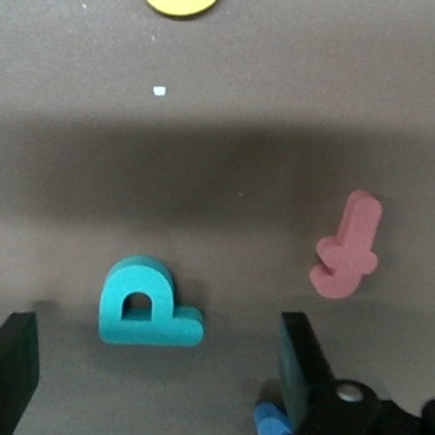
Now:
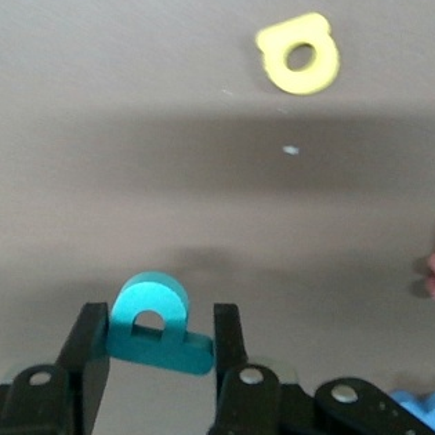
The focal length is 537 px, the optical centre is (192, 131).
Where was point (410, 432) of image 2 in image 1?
on the gripper
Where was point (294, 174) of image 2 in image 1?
[161, 123]
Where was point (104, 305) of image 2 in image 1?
on the gripper
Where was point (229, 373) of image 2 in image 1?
on the gripper
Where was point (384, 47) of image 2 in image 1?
out of view
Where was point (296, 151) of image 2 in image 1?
[166, 93]
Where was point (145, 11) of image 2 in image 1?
out of view
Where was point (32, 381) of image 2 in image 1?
on the gripper
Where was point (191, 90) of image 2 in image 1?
out of view
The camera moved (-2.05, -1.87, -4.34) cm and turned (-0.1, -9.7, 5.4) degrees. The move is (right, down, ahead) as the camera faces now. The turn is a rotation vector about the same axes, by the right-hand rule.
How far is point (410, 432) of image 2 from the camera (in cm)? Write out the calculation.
Same point in image 1: it moves with the camera, so can't triangulate
Depth by eye ~ 9.6 cm
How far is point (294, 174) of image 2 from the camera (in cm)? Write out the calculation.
Same point in image 1: (161, 123)
Lens distortion: small
With the camera's turn undone = (161, 123) rotated by (0.1, 9.7, -5.4) degrees = (251, 121)
Parallax in y = 121 - 174 = -53 px
Pixels from centre = 121 - 131 = -10 px
Depth = (focal length * move down - pixels from centre * move ahead) / parallax = (537 * (-1.87) - (-10) * (-4.34)) / (-53) = (-1004.19 - 43.4) / (-53) = -1047.59 / (-53) = 19.8 cm
